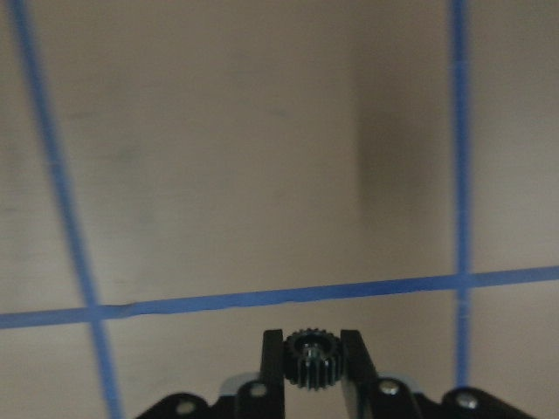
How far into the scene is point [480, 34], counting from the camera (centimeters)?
23.5cm
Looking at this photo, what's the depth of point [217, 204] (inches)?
9.7in
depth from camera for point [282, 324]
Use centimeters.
26.8cm
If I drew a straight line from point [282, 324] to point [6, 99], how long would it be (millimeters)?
210mm
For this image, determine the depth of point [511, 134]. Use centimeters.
25.0cm
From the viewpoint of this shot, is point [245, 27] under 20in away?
yes
